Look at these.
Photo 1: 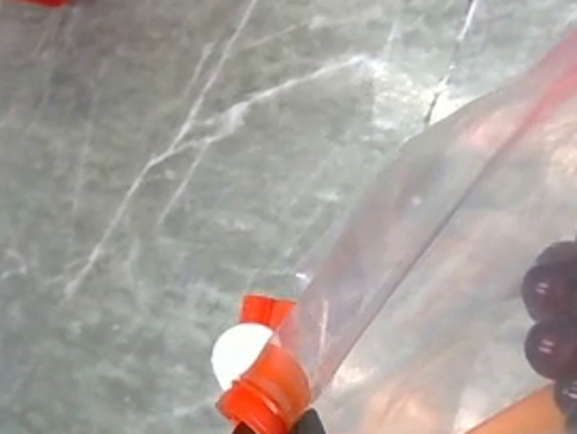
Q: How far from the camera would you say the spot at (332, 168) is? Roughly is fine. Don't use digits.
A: forty-three centimetres
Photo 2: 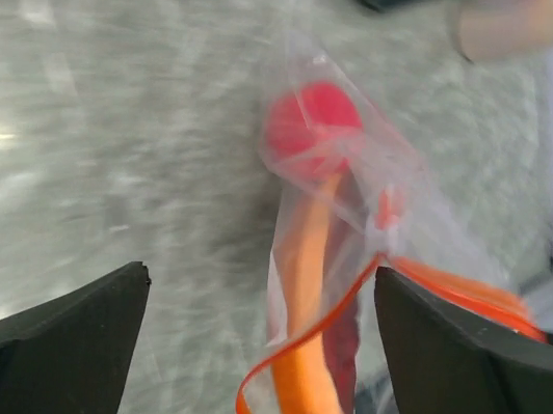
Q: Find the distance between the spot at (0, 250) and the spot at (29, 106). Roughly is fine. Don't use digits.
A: eleven centimetres
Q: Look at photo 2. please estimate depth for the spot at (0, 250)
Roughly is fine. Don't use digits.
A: twenty-nine centimetres
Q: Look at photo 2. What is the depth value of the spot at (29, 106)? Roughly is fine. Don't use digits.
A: twenty-nine centimetres
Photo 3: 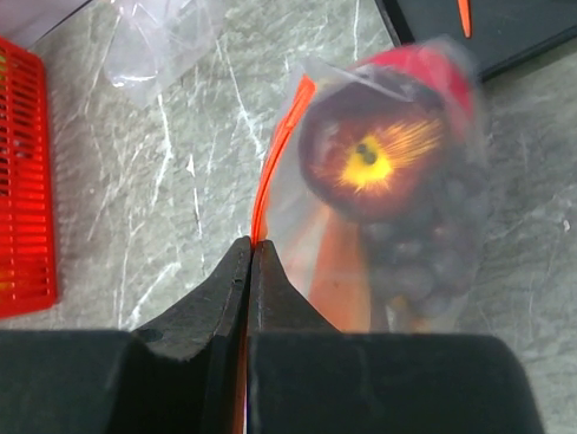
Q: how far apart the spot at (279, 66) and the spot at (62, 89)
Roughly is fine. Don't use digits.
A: thirty-eight centimetres
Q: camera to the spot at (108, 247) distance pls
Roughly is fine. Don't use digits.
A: fifty-nine centimetres
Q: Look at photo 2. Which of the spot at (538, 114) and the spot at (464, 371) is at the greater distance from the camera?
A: the spot at (538, 114)
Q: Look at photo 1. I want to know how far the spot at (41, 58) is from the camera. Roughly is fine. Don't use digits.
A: fifty-seven centimetres
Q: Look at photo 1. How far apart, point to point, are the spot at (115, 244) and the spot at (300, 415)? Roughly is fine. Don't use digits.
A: forty centimetres
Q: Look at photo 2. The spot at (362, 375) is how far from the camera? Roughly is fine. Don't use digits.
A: forty-seven centimetres
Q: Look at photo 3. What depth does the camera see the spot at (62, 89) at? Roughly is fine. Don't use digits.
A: sixty-six centimetres
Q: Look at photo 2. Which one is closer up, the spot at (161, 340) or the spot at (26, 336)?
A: the spot at (26, 336)
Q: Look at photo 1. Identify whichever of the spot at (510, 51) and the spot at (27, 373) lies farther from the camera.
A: the spot at (27, 373)
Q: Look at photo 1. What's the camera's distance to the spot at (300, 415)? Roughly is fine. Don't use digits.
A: thirteen centimetres
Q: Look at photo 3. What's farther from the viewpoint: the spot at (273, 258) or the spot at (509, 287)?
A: the spot at (509, 287)
